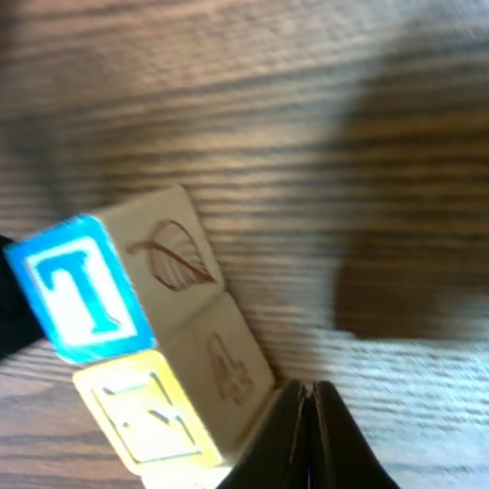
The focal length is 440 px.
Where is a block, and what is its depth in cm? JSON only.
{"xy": [118, 276], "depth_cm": 8.9}
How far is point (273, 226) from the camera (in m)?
0.108
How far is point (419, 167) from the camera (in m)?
0.093
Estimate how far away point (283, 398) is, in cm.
8.2
